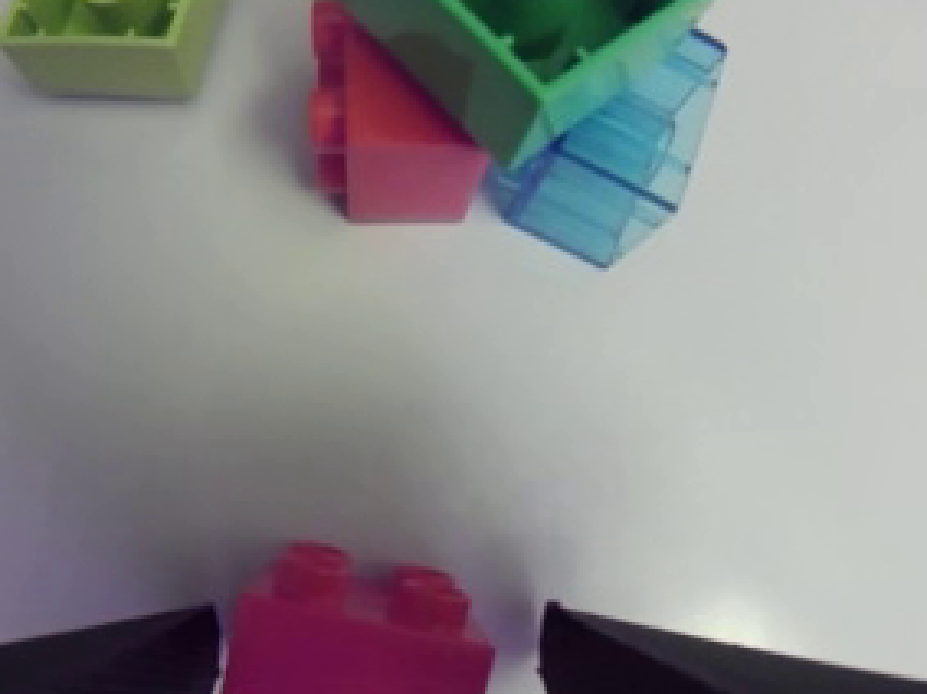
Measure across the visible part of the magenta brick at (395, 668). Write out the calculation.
Physical span ≈ 3.2 cm
Endpoints: (227, 633), (487, 688)
Span in the image = √((487 − 227)² + (688 − 633)²) = 266 px
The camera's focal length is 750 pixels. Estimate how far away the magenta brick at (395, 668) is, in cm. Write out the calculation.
Distance from the camera = focal length × physical span / span in the image = 750 × 3.2 / 266 = 9.0 cm
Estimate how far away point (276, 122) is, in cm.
12.0
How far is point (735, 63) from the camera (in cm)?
12.5
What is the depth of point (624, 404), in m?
0.120
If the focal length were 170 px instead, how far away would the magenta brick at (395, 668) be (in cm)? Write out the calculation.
Distance from the camera = focal length × physical span / span in the image = 170 × 3.2 / 266 = 2.0 cm
